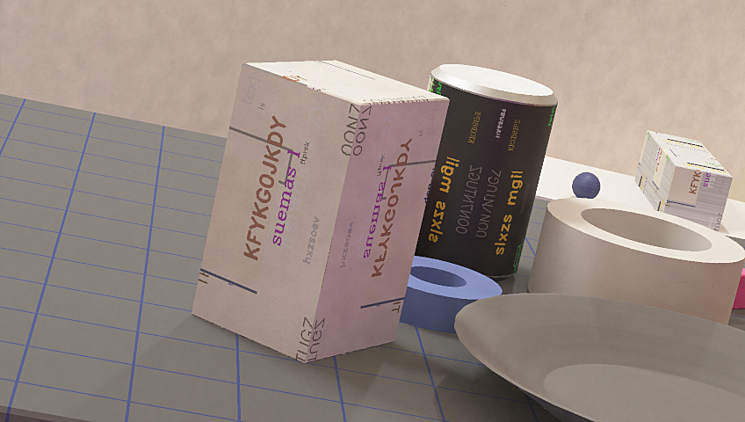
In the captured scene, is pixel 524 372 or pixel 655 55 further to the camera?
pixel 655 55

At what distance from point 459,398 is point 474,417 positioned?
0.023m

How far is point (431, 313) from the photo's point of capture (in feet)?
3.415

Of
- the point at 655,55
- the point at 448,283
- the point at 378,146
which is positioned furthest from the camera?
the point at 655,55

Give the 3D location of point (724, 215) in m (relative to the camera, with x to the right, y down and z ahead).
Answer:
(0.447, 0.006, 2.598)

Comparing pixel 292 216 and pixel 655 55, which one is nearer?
pixel 292 216

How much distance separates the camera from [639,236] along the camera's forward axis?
1.195m

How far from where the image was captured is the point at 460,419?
91.7cm

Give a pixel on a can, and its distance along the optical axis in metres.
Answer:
(485, 168), 1.134 metres

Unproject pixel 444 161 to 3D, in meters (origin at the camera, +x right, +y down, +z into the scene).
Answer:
(0.040, -0.028, 1.139)

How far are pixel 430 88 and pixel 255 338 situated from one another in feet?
0.812

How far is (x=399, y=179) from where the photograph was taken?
0.964m

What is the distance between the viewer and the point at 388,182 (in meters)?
0.957

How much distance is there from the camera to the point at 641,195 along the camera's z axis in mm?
2609

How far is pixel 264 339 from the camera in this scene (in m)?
0.957

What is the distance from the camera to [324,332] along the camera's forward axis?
951 millimetres

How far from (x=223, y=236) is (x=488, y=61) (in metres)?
4.916

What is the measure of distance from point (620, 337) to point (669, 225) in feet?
0.484
